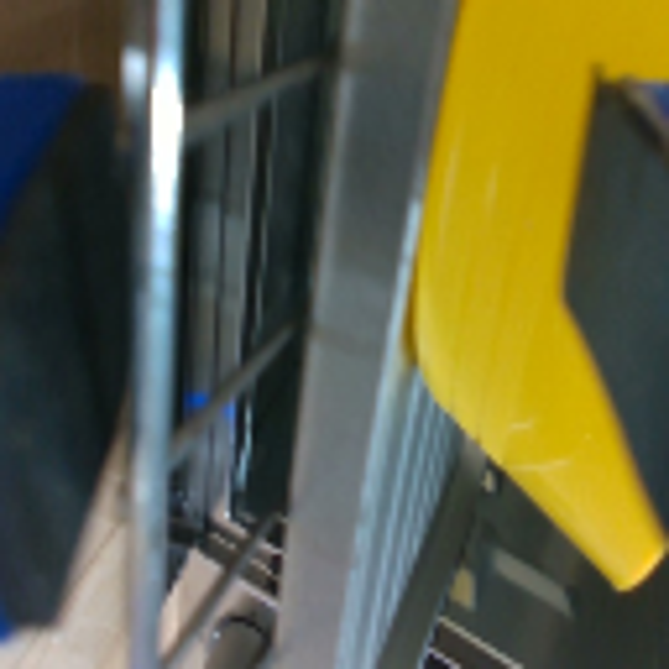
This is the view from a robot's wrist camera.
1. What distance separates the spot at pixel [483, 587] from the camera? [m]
Approx. 0.260 meters
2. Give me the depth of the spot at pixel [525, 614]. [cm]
Approx. 25.9 centimeters
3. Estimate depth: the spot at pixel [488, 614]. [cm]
Approx. 25.5 centimeters
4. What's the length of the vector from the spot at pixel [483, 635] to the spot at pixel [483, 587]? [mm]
Approx. 15 millimeters
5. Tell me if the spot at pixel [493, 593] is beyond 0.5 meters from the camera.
No
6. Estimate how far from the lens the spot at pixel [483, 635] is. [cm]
Approx. 25.0 centimeters
